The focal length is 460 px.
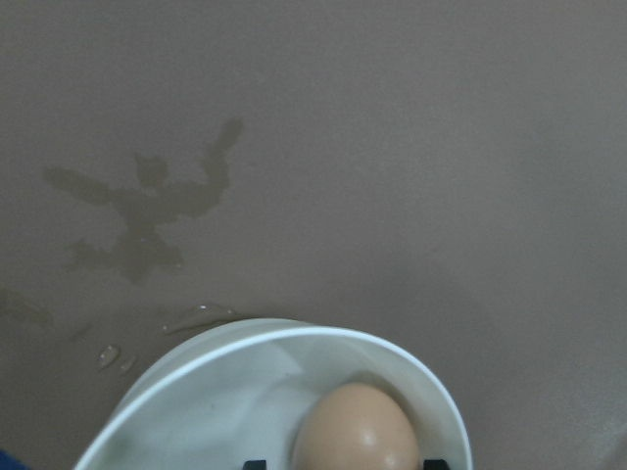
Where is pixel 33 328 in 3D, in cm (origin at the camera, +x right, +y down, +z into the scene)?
(-8.4, 2.7, 13.6)

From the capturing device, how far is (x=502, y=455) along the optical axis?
21.7 cm

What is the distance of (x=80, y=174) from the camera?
0.135m

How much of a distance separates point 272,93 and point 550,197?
134 millimetres

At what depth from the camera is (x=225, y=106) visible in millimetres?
147

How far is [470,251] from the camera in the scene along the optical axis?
19.3 centimetres

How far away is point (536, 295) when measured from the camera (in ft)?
0.690

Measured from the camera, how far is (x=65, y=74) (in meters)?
0.129

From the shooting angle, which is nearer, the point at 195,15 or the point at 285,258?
the point at 195,15

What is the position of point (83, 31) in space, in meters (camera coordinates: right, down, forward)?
(-0.066, -0.059, 0.130)

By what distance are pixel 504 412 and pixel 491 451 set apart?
2.0cm

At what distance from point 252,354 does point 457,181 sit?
0.105 meters

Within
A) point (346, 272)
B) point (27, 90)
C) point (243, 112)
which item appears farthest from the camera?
point (346, 272)

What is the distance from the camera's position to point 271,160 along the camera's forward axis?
15.6cm

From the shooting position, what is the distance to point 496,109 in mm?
187

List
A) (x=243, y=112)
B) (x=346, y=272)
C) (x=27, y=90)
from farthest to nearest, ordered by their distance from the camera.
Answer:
(x=346, y=272) → (x=243, y=112) → (x=27, y=90)

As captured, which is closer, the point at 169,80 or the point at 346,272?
the point at 169,80

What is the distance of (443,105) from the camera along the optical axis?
0.178 metres

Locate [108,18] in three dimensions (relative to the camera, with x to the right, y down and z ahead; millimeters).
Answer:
(-60, -64, 131)

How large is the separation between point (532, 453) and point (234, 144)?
0.206m

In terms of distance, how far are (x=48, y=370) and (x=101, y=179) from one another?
61mm

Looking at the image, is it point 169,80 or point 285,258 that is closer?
point 169,80

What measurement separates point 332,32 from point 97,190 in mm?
93
